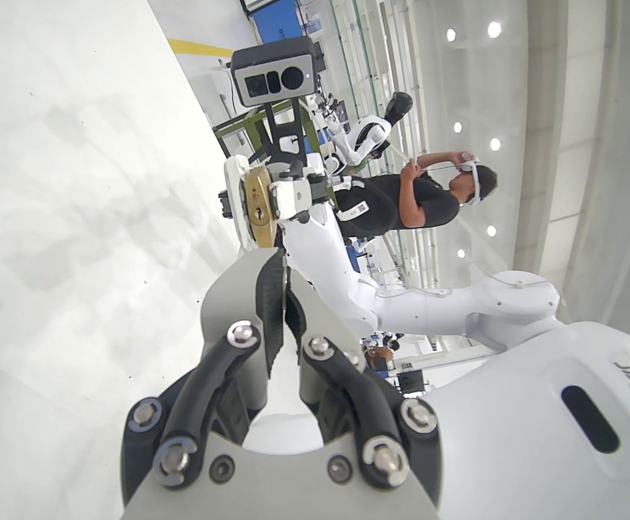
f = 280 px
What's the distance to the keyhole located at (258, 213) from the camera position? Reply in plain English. 163 millimeters from the camera.
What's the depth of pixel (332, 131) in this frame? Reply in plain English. Looks like 2300 millimeters.
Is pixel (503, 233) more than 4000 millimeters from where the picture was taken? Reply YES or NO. YES
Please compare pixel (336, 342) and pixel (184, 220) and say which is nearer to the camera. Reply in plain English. Pretty sure it's pixel (336, 342).
